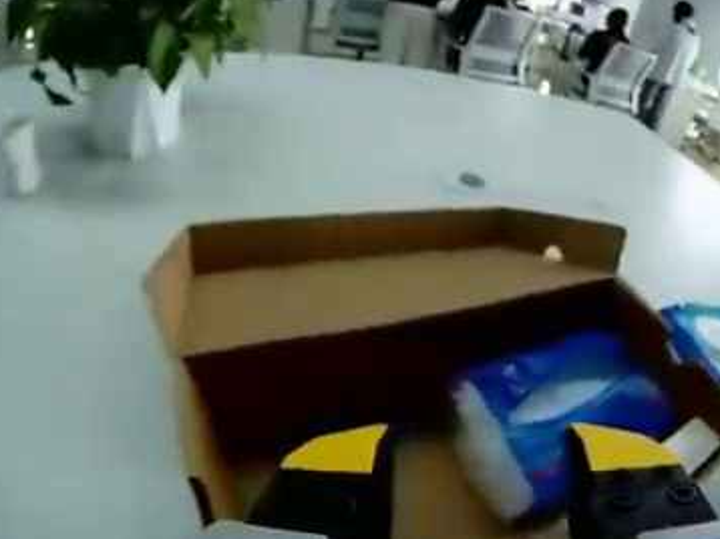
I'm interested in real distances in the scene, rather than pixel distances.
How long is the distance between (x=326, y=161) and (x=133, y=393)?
0.375 m

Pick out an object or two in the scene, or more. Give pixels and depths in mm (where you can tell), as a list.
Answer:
- potted plant (137, 15)
- blue soft tissue pack (560, 411): 216 mm
- brown cardboard shoe box (399, 346): 238 mm

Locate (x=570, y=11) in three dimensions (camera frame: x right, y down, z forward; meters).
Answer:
(1.828, -2.468, 3.122)

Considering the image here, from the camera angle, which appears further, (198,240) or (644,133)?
(644,133)

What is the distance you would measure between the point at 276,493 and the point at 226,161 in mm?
498

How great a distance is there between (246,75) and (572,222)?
742 mm

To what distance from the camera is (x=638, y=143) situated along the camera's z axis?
82.0 centimetres

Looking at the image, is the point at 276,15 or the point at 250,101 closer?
the point at 250,101

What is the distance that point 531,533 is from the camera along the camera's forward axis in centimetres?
20.8

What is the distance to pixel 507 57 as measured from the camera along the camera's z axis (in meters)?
2.514

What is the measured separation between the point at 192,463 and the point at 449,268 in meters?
0.236

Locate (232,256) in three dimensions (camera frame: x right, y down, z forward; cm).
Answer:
(-10.5, -0.9, 33.7)

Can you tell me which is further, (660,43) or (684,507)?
(660,43)

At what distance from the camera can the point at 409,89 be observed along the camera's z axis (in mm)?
833

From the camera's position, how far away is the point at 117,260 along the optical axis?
36.5 cm

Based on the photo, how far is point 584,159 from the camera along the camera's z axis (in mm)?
671

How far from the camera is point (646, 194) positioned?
0.605 m

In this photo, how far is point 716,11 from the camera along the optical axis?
337.7cm
